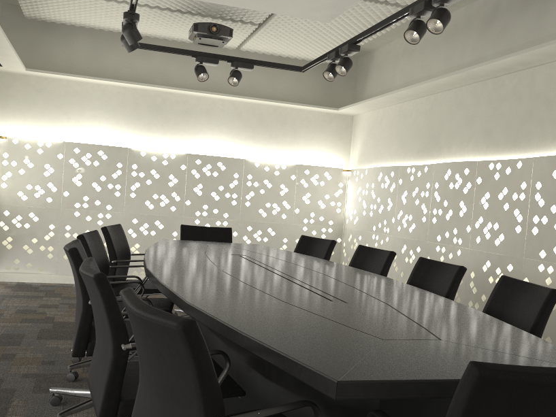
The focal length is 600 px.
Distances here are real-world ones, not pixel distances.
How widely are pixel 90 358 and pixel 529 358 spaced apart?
266 cm

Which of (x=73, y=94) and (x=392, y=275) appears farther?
(x=73, y=94)

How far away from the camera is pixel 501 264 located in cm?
408

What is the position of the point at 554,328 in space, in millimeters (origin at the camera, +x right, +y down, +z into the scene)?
(1649, 718, 3573)

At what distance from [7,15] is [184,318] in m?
5.57

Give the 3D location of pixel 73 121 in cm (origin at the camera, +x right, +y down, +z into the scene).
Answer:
(-203, -86, 602)

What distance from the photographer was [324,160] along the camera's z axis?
680cm

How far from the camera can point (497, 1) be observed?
14.8 feet

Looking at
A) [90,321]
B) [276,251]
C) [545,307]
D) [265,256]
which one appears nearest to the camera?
[545,307]

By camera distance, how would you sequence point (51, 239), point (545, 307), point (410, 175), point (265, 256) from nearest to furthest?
point (545, 307) < point (265, 256) < point (410, 175) < point (51, 239)

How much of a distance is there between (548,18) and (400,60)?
6.64ft

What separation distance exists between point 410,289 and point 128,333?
1.25m

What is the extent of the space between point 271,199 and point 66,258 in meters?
2.19

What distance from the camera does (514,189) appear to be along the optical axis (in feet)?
13.3

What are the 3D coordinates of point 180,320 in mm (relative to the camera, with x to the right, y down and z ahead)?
(-199, 228, 1215)

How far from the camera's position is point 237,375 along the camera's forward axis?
2.31 metres

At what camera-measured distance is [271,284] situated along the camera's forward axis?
2.52 m

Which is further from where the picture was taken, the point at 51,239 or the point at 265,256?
the point at 51,239

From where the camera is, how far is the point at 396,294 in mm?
2501

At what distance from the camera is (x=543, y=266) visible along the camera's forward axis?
12.5 ft

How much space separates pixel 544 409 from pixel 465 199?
11.9ft

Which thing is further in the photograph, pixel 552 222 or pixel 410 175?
pixel 410 175

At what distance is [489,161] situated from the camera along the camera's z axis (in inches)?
171
